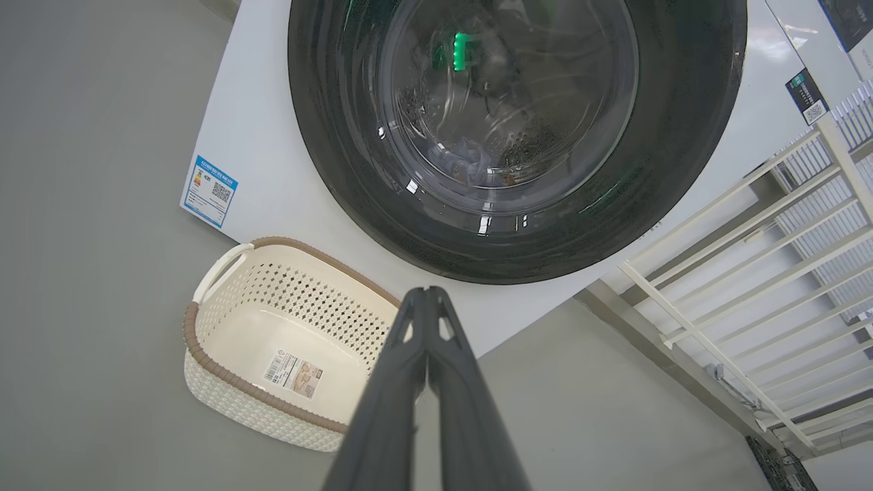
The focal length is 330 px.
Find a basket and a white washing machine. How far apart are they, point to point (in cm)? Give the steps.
Basket: pixel (289, 318), depth ≈ 53.1 cm
White washing machine: pixel (462, 138), depth ≈ 43.3 cm
Gap in the image plane ≈ 37.1 cm
Depth gap = 53.1 - 43.3 = 9.8 cm
Total distance = √(gap in the image plane² + depth gap²) = √(37.1² + 9.8²) = 38.4 cm
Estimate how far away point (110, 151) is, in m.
0.52
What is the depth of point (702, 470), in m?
1.08
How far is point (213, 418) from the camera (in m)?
0.40
